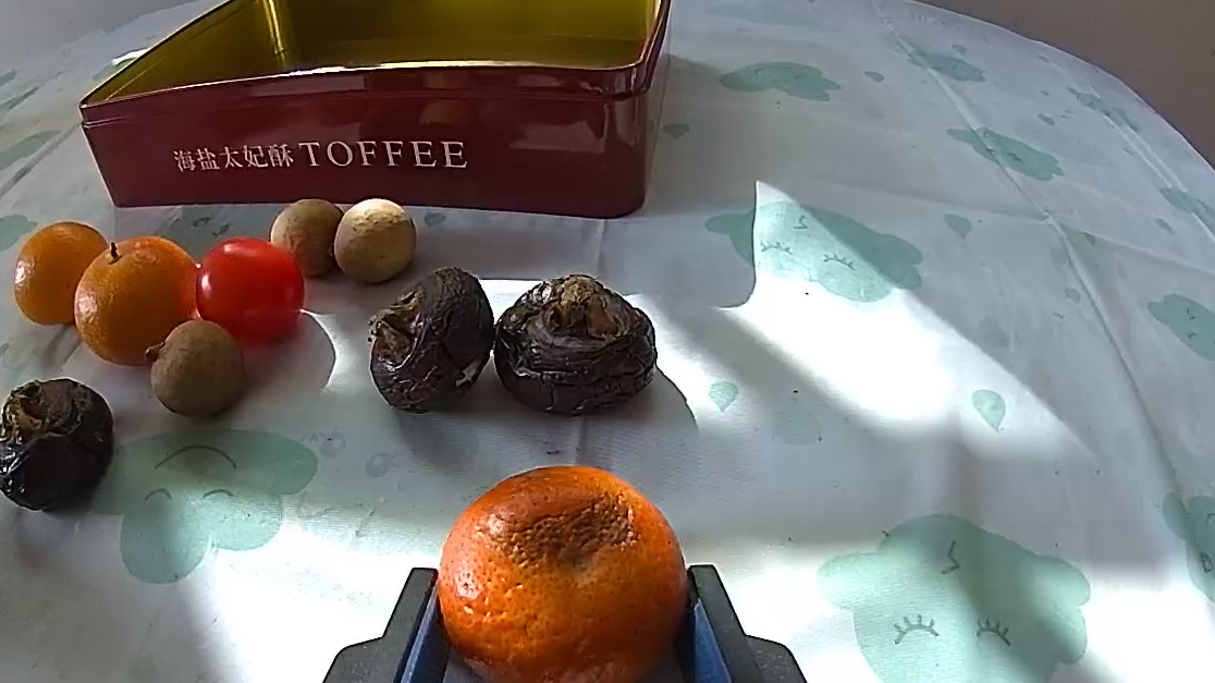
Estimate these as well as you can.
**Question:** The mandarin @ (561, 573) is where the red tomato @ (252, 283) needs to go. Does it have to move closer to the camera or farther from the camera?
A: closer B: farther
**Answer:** A

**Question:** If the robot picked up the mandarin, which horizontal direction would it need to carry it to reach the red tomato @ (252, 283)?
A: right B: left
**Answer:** B

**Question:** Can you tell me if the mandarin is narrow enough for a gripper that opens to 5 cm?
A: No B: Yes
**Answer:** B

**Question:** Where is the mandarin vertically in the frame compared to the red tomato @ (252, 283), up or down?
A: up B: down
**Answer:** B

